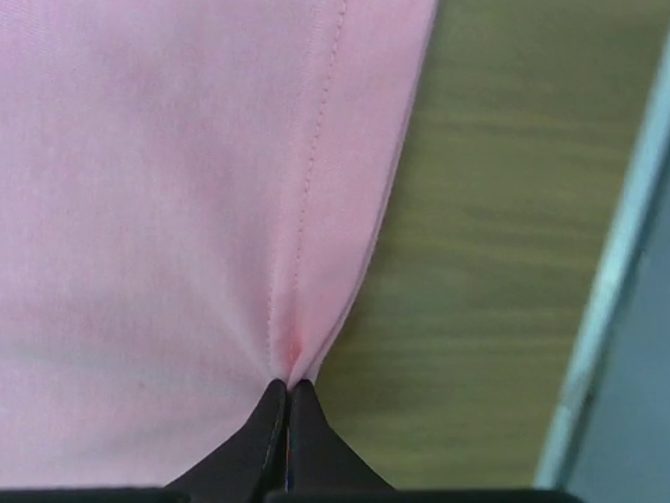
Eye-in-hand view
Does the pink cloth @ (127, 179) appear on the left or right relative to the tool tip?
Should be left.
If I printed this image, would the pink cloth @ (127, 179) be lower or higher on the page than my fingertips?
The pink cloth @ (127, 179) is higher in the image.
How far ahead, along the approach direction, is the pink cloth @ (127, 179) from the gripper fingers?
Approximately 2.5 centimetres.
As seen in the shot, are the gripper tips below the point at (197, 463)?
No.
